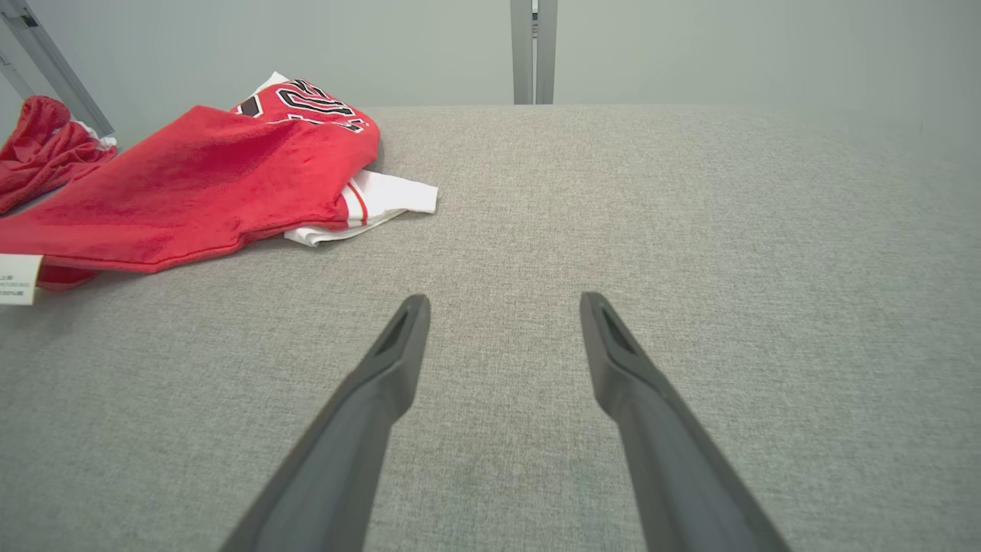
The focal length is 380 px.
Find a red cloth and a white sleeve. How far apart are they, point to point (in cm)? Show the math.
Red cloth: pixel (233, 179), depth ~ 26.2 cm
White sleeve: pixel (389, 196), depth ~ 26.1 cm
Offset across the image ~ 11.3 cm
Depth offset = 26.2 - 26.1 = 0.1 cm
Total distance = sqrt(offset across the image**2 + depth offset**2) = sqrt(11.3**2 + 0.1**2) = 11.3 cm
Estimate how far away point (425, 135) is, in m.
0.360
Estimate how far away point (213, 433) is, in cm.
17.5
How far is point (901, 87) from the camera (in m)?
0.600
